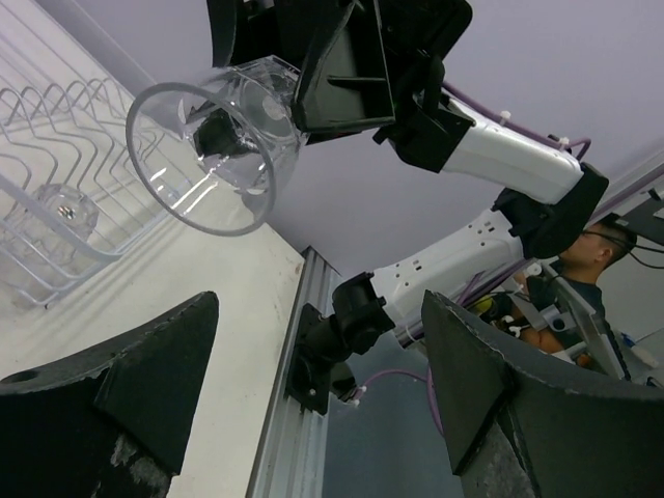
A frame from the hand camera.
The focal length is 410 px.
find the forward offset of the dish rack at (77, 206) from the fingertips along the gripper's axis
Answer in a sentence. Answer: For the fingertips to be even with the dish rack at (77, 206), the arm must advance 16.8 cm.
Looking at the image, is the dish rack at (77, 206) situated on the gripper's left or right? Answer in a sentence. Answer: Relative to my fingers, the dish rack at (77, 206) is on my left.
